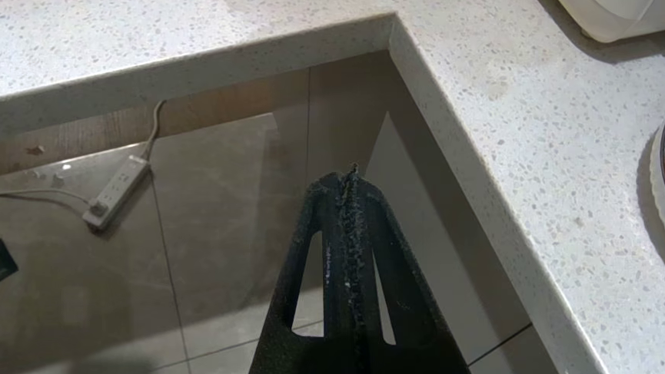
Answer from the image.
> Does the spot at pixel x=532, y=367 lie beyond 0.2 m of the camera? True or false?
true
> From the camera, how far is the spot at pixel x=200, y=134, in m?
1.31 m
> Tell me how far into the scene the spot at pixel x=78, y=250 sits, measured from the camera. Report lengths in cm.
108 cm
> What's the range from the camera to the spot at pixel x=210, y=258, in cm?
112 cm
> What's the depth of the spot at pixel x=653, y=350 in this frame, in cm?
23 cm
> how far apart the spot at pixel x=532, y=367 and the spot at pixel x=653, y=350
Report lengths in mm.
93 mm
